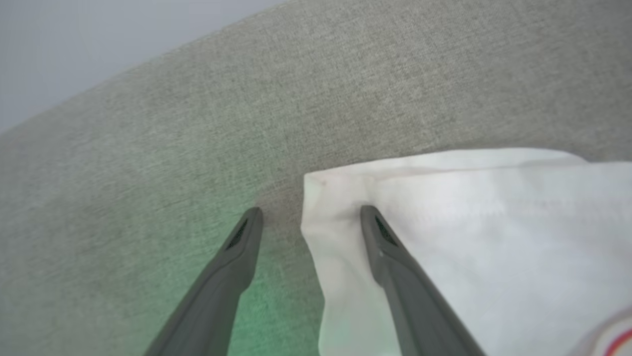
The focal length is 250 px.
### Which is at less depth: the surface at (x=279, y=343) or the surface at (x=112, y=172)?
The surface at (x=279, y=343), it seems.

### How much distance lies between the surface at (x=365, y=137) and the surface at (x=113, y=261), point to point?
~0.164 m

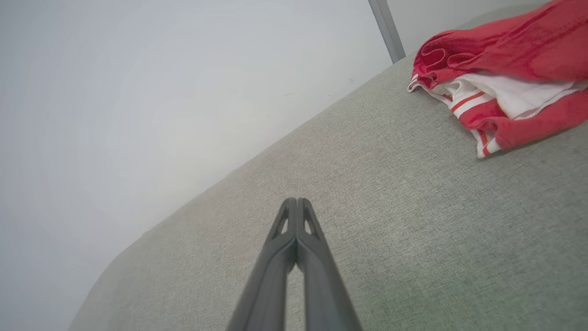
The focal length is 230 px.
### Which is at less depth: the surface at (x=99, y=159) or the surface at (x=158, y=13)?
The surface at (x=158, y=13), it seems.

### How much distance lies between the surface at (x=99, y=159) and the surface at (x=436, y=50), point to point?
~0.667 m

